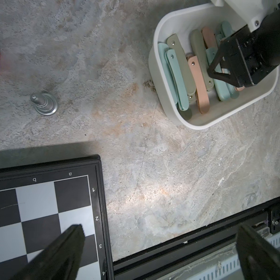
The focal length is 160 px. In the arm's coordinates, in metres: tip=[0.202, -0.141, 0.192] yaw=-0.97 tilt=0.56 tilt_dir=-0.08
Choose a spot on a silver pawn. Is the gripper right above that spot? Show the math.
Silver pawn: at (44, 105)
Spot straight below the gripper: (118, 169)
Error right in the picture ≈ -0.093 m
Error up in the picture ≈ 0.091 m
Picture right, in the arm's axes = (cos(yaw), sin(yaw)) = (cos(-0.97), sin(-0.97)) = (0.565, -0.825)
Picture up, in the arm's axes = (-sin(yaw), cos(yaw)) = (0.825, 0.565)
Move = error right × picture right + error up × picture up = -0.093 × (0.565, -0.825) + 0.091 × (0.825, 0.565) = (0.023, 0.128) m
New position = tip + move = (0.202, -0.141) + (0.023, 0.128) = (0.225, -0.013) m
Length of the move = √(0.023² + 0.128²) = 0.130 m
Lined up (within 0.02 m)? 0.130 ≥ 0.02, so no
